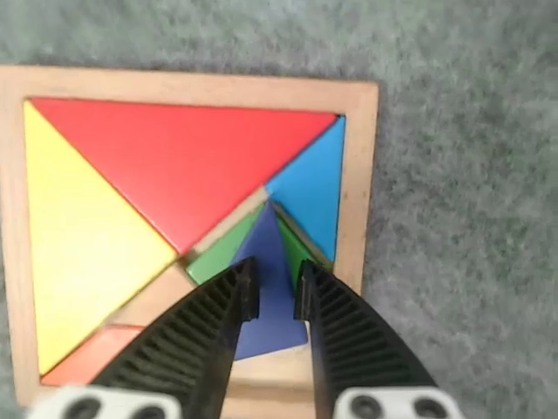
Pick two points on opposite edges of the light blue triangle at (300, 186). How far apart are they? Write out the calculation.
Actual size ≈ 2.5 cm
Endpoints: (266, 184), (339, 190)
Size in the image = √((339 - 266)² + (190 - 184)²) = 73 px
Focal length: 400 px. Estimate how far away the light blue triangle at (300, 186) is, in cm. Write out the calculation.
Distance = focal length × actual size / size in the image = 400 × 2.5 / 73 = 13.7 cm
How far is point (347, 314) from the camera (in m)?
0.102
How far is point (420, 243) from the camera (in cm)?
13.4
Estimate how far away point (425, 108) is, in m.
0.125
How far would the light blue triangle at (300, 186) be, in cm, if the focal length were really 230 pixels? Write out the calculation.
Distance = focal length × actual size / size in the image = 230 × 2.5 / 73 = 7.9 cm
